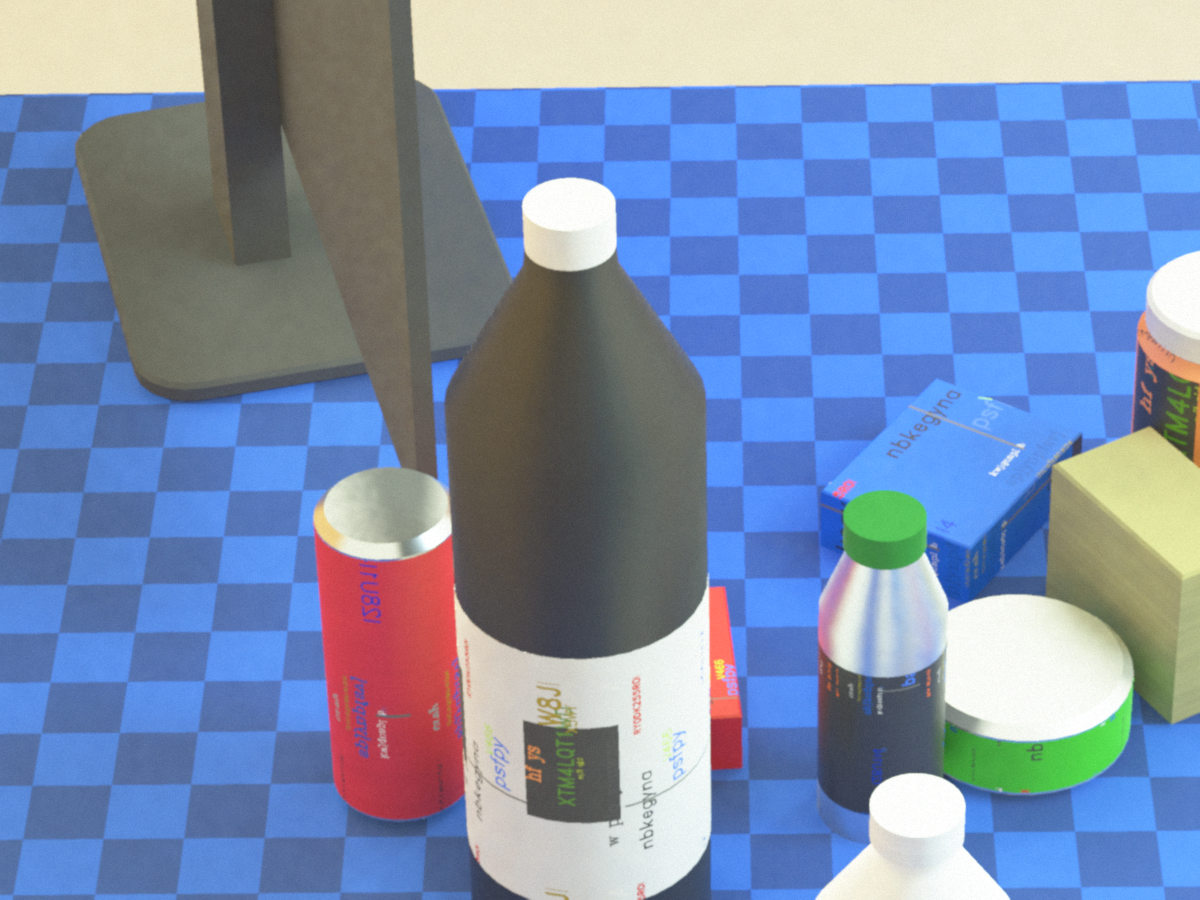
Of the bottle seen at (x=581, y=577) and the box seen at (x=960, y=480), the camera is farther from the box.
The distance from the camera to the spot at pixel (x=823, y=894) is 143 centimeters.
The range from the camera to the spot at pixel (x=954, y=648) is 168 centimeters.
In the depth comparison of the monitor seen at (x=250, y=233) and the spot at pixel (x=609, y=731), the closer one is the spot at pixel (x=609, y=731).
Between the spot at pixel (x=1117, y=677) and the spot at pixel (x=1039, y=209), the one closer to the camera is the spot at pixel (x=1117, y=677).
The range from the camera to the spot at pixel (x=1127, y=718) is 167 centimeters.
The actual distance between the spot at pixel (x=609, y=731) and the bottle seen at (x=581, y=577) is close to 7 centimeters.
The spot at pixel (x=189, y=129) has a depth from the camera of 202 centimeters.
